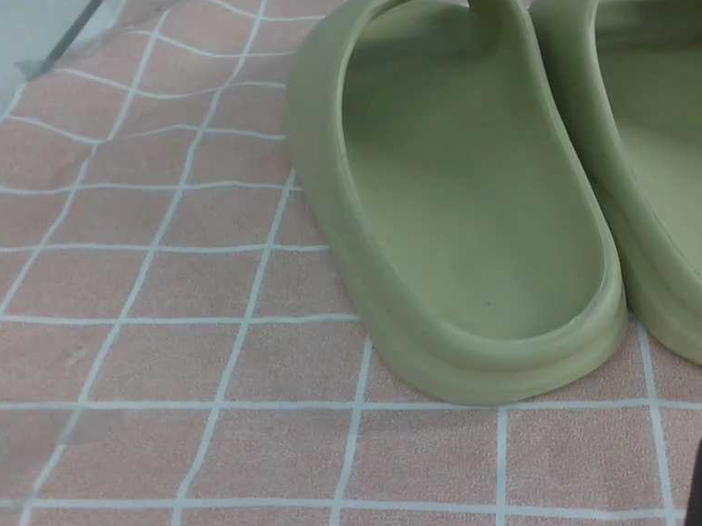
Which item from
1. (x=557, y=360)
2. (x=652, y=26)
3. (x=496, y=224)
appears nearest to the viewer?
(x=557, y=360)

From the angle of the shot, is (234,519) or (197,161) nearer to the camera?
(234,519)

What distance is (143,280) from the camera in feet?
1.121

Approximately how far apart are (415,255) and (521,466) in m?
0.087

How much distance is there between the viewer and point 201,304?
0.326 m

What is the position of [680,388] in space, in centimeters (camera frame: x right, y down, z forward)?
(10.7, 4.1, 26.1)

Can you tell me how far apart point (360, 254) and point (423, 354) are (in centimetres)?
4.6

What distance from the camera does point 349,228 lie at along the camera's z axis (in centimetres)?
29.9

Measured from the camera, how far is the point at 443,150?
1.134 feet

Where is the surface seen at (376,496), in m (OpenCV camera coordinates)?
(0.008, 0.071, 0.252)

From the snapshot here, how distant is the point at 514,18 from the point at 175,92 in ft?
0.653

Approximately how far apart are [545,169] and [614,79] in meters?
0.090

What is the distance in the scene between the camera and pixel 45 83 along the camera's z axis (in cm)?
44.2

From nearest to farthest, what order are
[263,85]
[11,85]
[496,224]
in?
1. [496,224]
2. [263,85]
3. [11,85]

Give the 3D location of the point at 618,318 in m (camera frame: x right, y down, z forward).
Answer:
(0.088, 0.018, 0.266)

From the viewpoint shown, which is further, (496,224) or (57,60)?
(57,60)

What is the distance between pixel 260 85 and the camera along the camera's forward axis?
1.434 ft

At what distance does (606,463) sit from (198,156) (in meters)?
0.239

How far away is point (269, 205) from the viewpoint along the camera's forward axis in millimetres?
366

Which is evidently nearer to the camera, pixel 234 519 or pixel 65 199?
pixel 234 519

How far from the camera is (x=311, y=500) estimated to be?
10.01 inches

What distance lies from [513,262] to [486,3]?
0.115m

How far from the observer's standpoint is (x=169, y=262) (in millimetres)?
347
